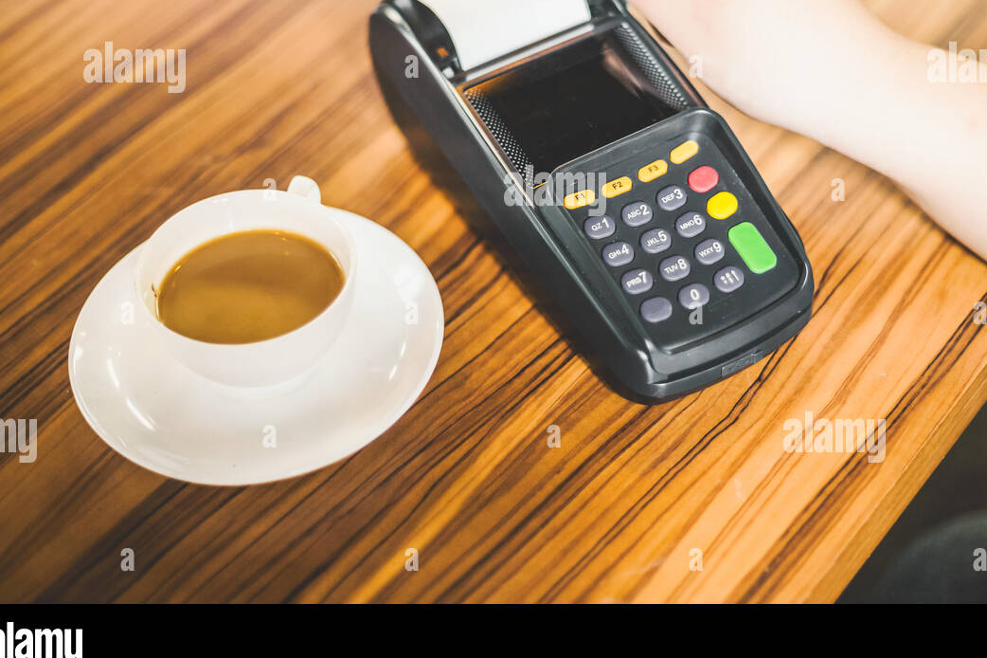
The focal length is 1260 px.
**Question:** Can I get the width of the white saucer in cm?
**Answer:** 12.1 centimeters.

**Question:** Tell me if the white coffee cup would slide into a 15 centimeters opening without touching the sides. Reply YES or NO.
**Answer:** YES.

**Question:** Please tell me the depth of the white coffee cup as seen from the camera. Give it in cm.
**Answer:** 43.2 centimeters.

